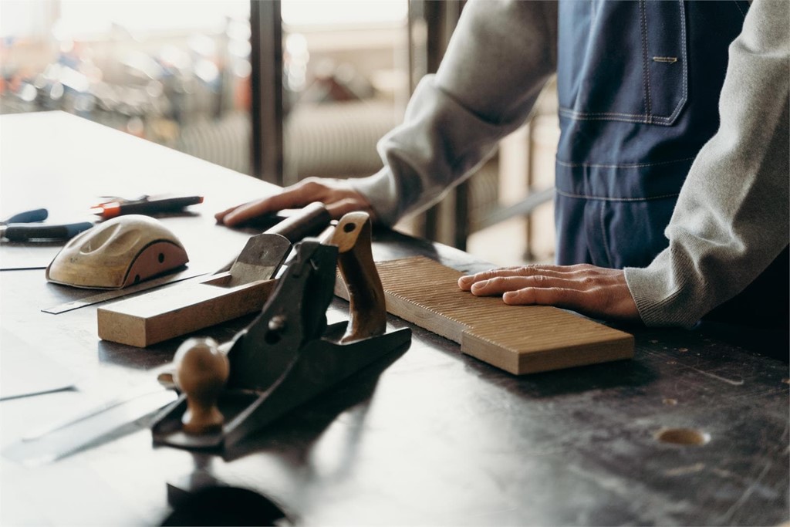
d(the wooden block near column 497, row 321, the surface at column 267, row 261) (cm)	28
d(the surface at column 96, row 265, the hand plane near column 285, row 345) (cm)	42
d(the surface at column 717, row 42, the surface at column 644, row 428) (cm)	81
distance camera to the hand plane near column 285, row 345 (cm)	127
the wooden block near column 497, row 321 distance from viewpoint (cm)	144
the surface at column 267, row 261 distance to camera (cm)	155
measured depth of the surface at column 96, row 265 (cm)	160
